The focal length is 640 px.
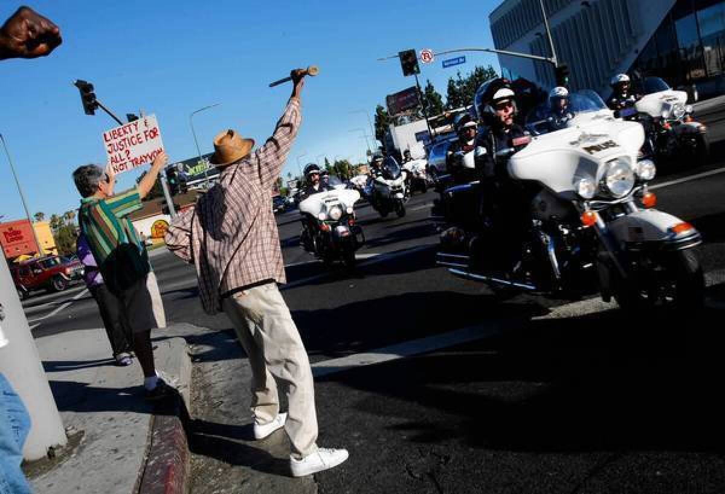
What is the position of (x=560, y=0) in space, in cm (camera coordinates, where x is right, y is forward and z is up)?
(1903, 6138, 2374)

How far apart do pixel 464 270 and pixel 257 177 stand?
8.81 feet

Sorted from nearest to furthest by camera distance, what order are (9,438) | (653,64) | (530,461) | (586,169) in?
1. (9,438)
2. (530,461)
3. (586,169)
4. (653,64)

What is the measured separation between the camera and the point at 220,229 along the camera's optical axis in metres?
3.56

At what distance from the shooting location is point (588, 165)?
165 inches

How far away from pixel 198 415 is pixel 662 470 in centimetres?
341

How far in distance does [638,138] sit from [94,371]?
5563mm

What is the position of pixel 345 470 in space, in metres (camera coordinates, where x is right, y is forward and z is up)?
(-0.09, 3.38, -1.18)

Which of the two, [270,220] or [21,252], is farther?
[21,252]

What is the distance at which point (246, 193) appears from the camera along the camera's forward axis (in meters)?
3.54

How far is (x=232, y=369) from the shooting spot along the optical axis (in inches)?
237

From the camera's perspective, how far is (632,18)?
4762 centimetres

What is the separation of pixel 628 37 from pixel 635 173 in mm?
51403

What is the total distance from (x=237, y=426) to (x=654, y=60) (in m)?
48.3

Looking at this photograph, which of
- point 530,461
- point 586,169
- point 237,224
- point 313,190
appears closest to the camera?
point 530,461

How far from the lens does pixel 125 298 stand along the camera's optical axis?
4.92 metres

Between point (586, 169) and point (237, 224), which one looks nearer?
point (237, 224)

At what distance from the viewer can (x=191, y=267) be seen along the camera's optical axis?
2098cm

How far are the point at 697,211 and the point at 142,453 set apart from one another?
6.71m

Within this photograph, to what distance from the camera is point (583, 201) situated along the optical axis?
165 inches

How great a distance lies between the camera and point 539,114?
8.04 metres

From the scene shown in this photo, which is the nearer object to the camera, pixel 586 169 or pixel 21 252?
pixel 586 169

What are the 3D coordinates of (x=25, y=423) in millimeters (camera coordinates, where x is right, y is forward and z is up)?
(-1228, 2322, -641)
